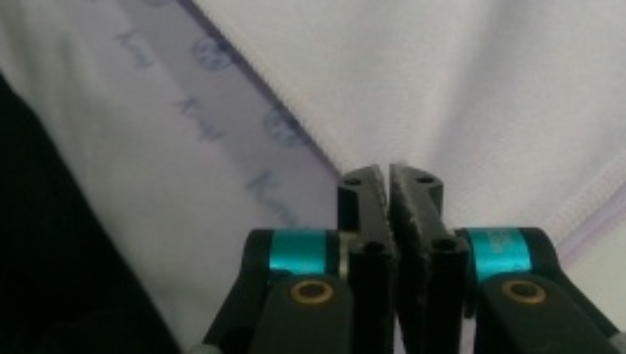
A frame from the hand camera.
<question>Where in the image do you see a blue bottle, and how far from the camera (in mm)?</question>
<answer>This image doesn't seem to have a blue bottle in it.</answer>
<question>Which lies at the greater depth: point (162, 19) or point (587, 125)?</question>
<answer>Point (162, 19)</answer>
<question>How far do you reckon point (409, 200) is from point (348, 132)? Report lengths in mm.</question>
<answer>90 millimetres</answer>
